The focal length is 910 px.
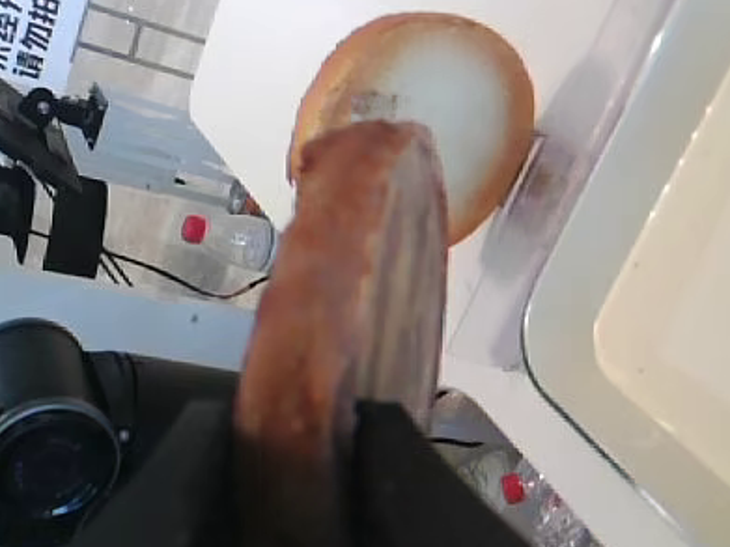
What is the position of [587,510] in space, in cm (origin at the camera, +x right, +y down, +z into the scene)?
(7.6, 8.2, 32.2)

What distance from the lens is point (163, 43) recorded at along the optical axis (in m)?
3.357

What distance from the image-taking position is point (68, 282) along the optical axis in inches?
35.94

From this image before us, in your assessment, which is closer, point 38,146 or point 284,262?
point 284,262

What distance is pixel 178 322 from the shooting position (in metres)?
0.989

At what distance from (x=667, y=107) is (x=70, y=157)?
106.1cm

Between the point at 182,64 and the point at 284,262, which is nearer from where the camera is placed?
the point at 284,262

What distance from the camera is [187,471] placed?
0.095 metres

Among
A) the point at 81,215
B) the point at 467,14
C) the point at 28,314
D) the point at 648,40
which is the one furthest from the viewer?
the point at 81,215

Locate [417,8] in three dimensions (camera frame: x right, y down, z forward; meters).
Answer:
(0.026, -0.136, 0.472)

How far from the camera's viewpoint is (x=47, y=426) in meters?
0.392

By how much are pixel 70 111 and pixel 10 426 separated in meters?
0.902

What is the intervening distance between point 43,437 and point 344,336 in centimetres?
32.4

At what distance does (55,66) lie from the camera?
2806 millimetres

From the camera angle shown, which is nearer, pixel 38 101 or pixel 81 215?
pixel 38 101

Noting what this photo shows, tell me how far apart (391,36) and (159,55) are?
126.25 inches

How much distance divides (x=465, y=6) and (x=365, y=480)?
1.207 ft

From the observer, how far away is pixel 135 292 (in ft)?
3.170

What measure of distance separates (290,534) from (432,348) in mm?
56

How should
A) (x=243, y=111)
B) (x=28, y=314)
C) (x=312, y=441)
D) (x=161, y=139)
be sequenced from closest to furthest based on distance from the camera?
(x=312, y=441), (x=243, y=111), (x=28, y=314), (x=161, y=139)

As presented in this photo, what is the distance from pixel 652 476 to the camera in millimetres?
276

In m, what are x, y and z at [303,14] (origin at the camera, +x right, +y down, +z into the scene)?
(-0.040, -0.167, 0.585)

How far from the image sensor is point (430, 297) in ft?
0.485
